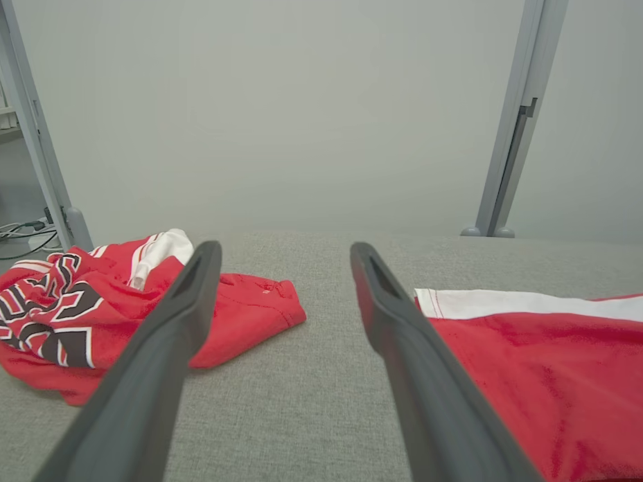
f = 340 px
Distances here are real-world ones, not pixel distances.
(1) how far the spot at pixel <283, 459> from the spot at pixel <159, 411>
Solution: 16.3cm
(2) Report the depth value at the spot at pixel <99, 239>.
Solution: 85.1cm
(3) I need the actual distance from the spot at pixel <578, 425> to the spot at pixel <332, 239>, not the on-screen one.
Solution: 29.6cm
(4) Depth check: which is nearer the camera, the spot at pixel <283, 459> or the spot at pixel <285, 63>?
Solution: the spot at pixel <283, 459>
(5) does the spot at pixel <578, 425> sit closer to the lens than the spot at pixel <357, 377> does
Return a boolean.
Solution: true
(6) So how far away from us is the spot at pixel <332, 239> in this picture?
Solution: 43.7cm
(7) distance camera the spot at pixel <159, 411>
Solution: 6.2cm
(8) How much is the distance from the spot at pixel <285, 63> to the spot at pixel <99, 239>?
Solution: 65.8cm
